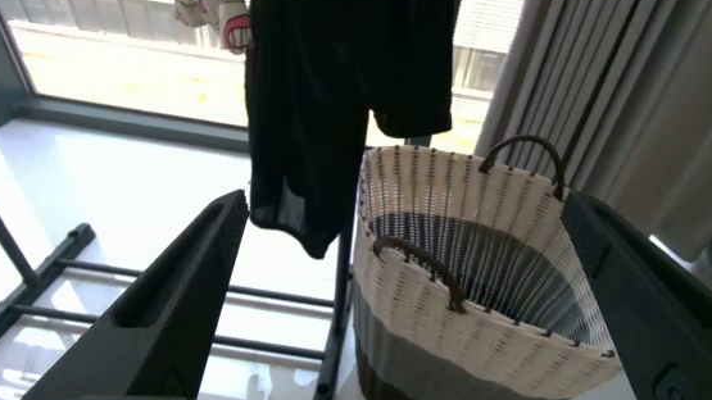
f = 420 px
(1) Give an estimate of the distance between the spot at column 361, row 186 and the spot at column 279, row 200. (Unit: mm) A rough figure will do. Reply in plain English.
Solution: Roughly 173 millimeters.
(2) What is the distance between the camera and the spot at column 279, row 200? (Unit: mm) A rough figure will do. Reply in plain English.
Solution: 843 millimeters, roughly.
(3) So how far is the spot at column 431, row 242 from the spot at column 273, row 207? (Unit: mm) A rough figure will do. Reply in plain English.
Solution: My estimate is 434 millimeters.
